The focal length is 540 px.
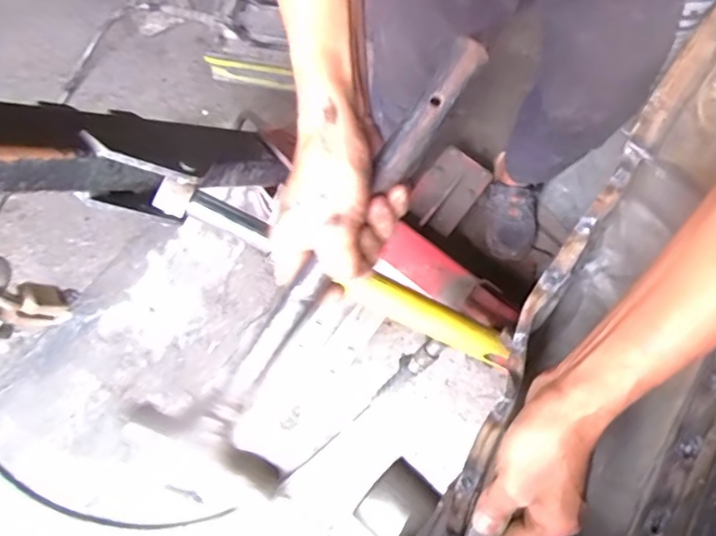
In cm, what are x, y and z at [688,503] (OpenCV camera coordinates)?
(25.4, 18.2, 41.3)

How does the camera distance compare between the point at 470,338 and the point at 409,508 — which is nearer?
the point at 409,508

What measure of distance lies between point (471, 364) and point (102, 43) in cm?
111.2

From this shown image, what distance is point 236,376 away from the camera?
14.76 inches

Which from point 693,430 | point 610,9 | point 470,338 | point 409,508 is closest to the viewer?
point 693,430

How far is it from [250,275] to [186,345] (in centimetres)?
19.9

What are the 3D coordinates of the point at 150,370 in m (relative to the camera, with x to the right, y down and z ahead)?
(-0.435, 0.216, 1.128)

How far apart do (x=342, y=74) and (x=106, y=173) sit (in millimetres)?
440

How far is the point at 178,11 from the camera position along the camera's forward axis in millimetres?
1144

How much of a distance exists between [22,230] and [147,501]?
64.6cm

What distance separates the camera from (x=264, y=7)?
112.8cm

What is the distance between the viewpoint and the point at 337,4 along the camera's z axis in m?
0.331

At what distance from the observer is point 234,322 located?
115.2 cm

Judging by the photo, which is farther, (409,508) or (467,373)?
(467,373)

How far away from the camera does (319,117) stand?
0.329m

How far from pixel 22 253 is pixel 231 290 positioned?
18.23 inches

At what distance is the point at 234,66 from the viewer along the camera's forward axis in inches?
47.13

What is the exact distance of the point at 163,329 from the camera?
1141 millimetres

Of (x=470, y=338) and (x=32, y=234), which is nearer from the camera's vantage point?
(x=470, y=338)

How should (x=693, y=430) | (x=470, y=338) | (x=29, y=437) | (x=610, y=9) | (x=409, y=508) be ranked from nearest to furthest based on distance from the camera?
1. (x=693, y=430)
2. (x=610, y=9)
3. (x=409, y=508)
4. (x=470, y=338)
5. (x=29, y=437)

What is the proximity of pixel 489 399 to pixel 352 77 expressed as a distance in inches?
36.41

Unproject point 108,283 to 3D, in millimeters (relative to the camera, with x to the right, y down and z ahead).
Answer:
(-539, 33, 1164)

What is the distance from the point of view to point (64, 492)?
108.8 centimetres
